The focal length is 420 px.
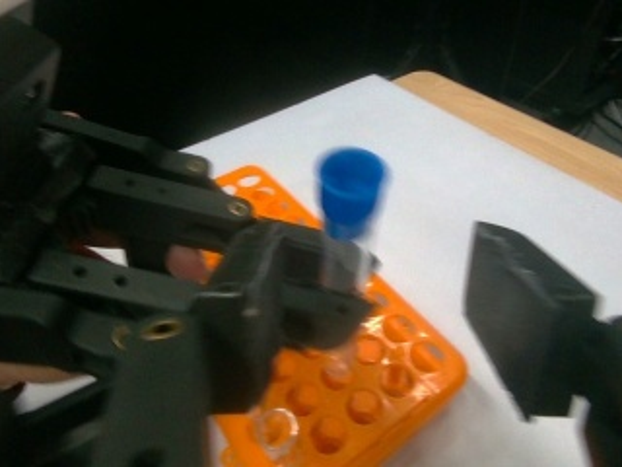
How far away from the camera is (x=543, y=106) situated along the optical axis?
1.48m

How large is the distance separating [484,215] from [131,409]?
0.36 meters

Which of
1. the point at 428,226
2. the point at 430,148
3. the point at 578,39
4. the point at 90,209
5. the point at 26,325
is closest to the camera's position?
the point at 26,325

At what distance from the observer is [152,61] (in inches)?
33.85

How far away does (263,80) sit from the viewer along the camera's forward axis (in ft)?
3.59

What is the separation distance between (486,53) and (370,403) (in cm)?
153.2

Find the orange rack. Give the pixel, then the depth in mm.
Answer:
[380,388], 218 mm

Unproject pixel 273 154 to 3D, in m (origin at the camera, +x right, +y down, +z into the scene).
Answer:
(-0.040, -0.085, 0.462)

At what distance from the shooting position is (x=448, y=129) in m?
0.47

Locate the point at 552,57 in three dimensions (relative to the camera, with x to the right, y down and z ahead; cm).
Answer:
(78.7, -57.2, 132.1)

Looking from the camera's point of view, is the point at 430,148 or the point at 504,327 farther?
the point at 430,148

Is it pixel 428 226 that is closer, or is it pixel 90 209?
pixel 90 209

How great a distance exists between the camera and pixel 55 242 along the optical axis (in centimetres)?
13.1

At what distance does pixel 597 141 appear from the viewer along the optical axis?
1486mm

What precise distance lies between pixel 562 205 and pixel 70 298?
0.39 metres

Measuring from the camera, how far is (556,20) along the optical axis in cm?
125.7

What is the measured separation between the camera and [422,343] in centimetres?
23.5

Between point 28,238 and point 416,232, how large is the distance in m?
0.30
